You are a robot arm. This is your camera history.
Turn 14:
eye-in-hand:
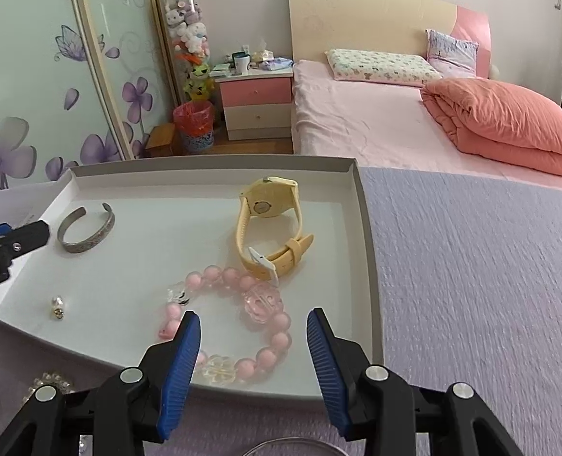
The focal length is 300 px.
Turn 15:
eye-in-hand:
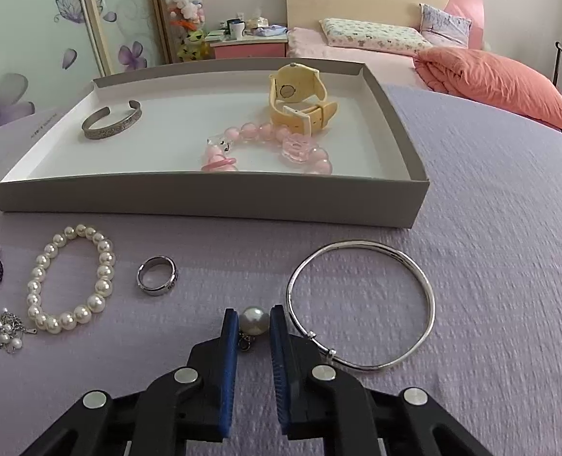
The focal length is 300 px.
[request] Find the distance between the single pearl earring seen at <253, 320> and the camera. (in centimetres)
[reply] roughly 12.0 cm
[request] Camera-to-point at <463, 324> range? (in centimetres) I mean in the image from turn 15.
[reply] roughly 12.4 cm
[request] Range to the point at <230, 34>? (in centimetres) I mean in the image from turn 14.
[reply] roughly 171.4 cm
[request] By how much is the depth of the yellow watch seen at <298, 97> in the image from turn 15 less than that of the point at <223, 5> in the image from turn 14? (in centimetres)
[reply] 130.5 cm
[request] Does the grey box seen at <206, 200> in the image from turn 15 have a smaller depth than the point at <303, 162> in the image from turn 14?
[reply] yes
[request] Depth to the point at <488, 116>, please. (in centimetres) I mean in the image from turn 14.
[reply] roughly 80.7 cm
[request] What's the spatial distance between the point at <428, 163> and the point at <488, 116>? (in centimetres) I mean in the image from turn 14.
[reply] roughly 31.5 cm
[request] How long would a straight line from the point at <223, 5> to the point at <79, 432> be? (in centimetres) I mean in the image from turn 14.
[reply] roughly 219.2 cm
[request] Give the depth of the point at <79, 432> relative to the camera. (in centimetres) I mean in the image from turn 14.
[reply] roughly 5.3 cm
